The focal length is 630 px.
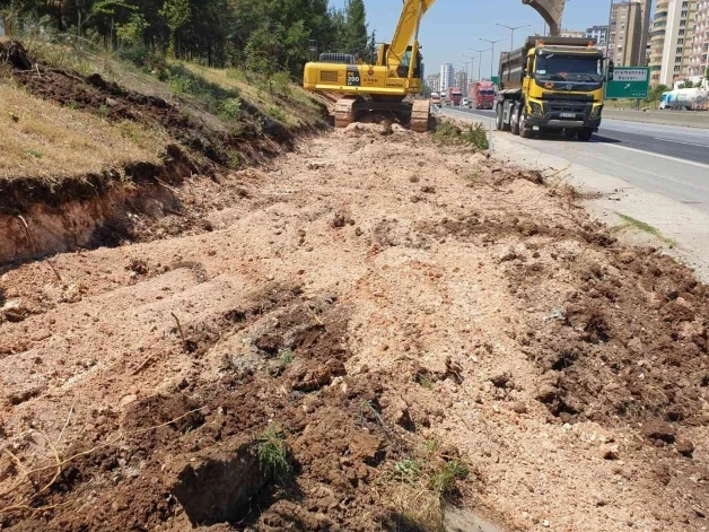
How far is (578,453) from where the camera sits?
162 inches

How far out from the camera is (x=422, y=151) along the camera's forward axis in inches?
600

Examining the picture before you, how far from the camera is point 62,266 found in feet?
20.3

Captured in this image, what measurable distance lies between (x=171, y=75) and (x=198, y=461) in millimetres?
13117

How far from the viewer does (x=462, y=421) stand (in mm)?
4243

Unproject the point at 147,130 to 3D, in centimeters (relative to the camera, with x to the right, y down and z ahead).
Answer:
(-326, -214, 995)

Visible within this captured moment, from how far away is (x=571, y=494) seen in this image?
12.4 ft

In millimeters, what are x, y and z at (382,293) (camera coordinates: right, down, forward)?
(258, 251, 5829)

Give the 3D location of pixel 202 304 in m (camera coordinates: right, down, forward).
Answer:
(-1.31, 0.33, 5.49)

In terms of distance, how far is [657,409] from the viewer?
4.59 meters

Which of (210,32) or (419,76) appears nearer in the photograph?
(419,76)

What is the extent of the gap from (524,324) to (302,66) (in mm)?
30590

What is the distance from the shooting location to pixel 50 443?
3545 mm

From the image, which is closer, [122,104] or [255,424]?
[255,424]

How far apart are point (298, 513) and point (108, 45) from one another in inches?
529

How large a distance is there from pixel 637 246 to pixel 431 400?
473 centimetres

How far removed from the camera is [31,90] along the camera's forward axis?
918 centimetres

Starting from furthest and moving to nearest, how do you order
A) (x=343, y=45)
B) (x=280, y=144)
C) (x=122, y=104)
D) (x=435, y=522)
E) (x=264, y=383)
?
(x=343, y=45) → (x=280, y=144) → (x=122, y=104) → (x=264, y=383) → (x=435, y=522)

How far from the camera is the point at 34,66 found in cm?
997

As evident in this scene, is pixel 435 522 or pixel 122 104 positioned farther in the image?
pixel 122 104

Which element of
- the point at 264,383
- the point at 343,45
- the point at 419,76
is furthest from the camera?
the point at 343,45

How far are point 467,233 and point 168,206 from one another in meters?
4.06

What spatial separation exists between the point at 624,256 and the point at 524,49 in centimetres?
1748
